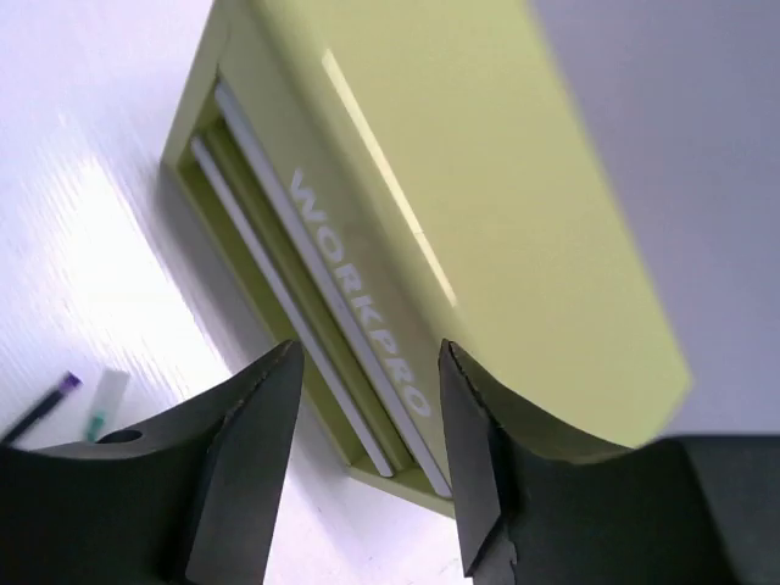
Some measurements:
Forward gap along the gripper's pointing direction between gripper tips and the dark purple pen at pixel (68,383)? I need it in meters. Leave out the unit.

0.059

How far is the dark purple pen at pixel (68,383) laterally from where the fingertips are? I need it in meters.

left by 0.189

